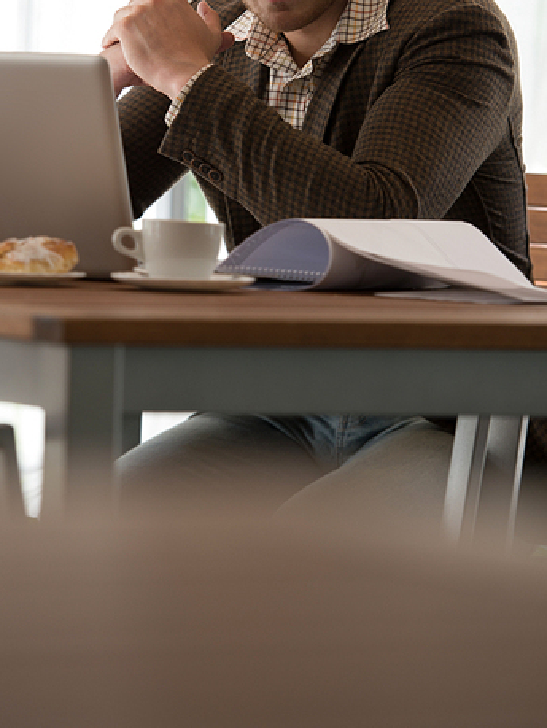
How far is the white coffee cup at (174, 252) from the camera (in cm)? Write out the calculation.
Edge pixels: (112, 245), (219, 251)
True size ≈ 10.0 cm
Size in the image = √((219 - 112)² + (251 - 245)²) = 107 px
Focal length ≈ 3640 px
Distance = focal length × true size / size in the image = 3640 × 10.0 / 107 = 340.2 cm
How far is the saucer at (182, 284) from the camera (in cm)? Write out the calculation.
Edge pixels: (110, 277), (252, 285)
True size ≈ 13.1 cm
Size in the image = √((252 - 110)² + (285 - 277)²) = 142 px
Distance = focal length × true size / size in the image = 3640 × 13.1 / 142 = 335.8 cm
